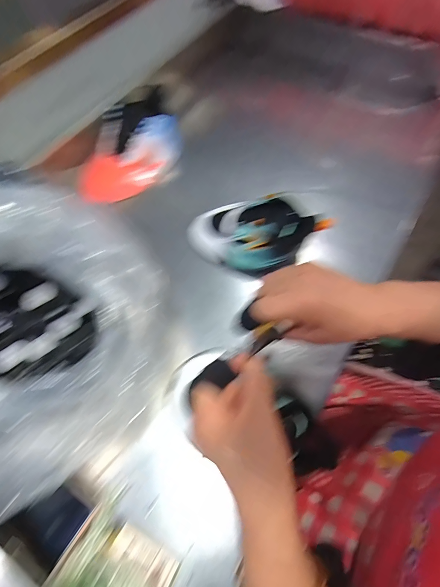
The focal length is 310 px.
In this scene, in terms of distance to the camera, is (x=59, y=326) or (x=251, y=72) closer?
(x=59, y=326)

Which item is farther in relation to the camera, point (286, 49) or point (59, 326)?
point (286, 49)

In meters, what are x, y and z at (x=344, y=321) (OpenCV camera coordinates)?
(0.108, 0.024, 0.272)

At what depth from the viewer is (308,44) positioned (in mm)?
654

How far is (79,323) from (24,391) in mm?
82

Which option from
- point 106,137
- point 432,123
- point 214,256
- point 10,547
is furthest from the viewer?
point 432,123

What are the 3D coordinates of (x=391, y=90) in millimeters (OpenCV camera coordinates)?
(389, -459, 704)

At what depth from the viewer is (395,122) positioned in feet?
2.12

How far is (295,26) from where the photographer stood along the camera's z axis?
2.059 ft

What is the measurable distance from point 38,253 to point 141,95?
1.242 feet

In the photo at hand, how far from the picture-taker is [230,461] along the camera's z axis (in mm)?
219

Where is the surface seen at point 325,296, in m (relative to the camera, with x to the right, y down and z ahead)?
(0.092, 0.002, 0.270)

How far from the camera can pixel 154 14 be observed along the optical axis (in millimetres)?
645

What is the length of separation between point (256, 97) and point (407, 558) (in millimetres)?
874

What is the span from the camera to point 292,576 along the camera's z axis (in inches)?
7.86

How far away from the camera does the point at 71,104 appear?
790 mm

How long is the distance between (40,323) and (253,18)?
2.344 feet

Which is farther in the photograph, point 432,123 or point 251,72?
point 251,72

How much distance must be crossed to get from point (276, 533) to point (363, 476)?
0.582ft

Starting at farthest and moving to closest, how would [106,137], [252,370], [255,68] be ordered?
[255,68]
[106,137]
[252,370]

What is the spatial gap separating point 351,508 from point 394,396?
16.4 centimetres

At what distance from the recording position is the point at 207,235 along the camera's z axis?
467 mm

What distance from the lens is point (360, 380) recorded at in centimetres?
45.8
